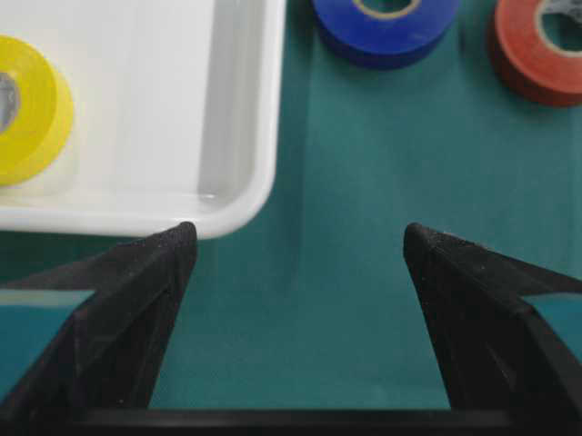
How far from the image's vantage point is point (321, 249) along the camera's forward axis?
0.282 m

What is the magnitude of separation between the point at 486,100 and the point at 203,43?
0.490 ft

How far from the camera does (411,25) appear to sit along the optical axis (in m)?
0.282

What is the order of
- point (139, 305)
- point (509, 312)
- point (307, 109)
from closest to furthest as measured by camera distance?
point (509, 312) → point (139, 305) → point (307, 109)

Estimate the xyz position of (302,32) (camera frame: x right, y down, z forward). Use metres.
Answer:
(0.011, -0.096, 0.304)

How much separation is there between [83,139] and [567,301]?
255 mm

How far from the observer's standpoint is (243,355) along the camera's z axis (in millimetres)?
274

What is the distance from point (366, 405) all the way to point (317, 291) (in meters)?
0.057

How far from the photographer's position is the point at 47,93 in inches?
11.13

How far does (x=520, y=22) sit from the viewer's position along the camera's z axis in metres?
0.281

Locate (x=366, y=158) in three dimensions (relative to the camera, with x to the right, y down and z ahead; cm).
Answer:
(4.2, -2.8, 29.0)

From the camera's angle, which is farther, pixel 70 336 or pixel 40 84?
pixel 40 84

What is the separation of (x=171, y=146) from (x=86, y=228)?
0.067 meters

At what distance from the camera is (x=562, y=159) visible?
11.22 inches

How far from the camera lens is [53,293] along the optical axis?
0.106 m

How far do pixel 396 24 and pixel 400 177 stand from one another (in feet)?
0.246

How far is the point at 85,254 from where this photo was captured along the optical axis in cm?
28.7

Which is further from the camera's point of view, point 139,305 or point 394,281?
point 394,281

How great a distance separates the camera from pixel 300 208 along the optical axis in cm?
28.6

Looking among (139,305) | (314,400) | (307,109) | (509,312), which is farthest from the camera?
(307,109)

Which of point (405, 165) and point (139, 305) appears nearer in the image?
point (139, 305)

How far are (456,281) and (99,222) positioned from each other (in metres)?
0.172

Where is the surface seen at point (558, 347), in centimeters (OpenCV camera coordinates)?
(4.2, 2.0, 8.7)
